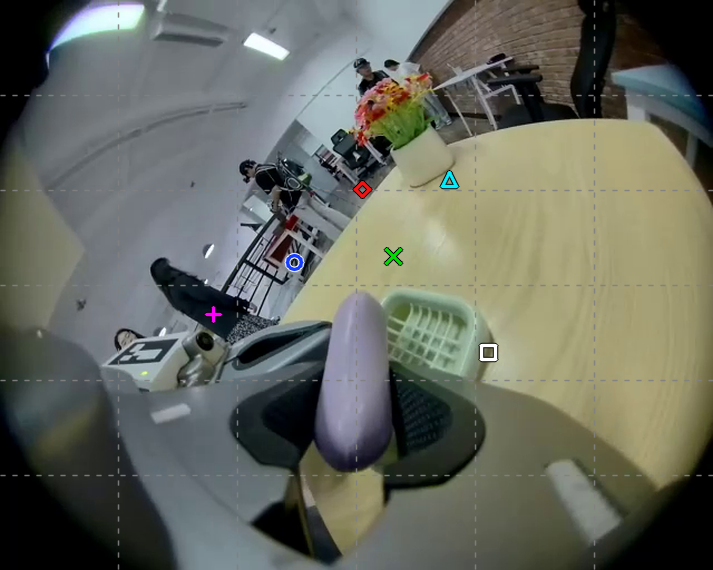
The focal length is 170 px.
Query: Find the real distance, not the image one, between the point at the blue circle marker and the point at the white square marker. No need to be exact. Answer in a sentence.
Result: They're about 126 inches apart.
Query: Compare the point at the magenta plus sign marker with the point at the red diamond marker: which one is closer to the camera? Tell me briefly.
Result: the point at the magenta plus sign marker
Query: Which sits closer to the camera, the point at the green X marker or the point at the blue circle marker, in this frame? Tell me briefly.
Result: The point at the green X marker.
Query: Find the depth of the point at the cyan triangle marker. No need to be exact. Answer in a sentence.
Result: That's 9 inches.
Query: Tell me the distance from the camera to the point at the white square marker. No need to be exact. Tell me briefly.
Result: About 4 inches from the camera.
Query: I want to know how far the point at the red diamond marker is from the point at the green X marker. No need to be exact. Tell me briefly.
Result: roughly 134 inches
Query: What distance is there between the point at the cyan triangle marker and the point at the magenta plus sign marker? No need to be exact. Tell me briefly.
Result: Around 60 inches.
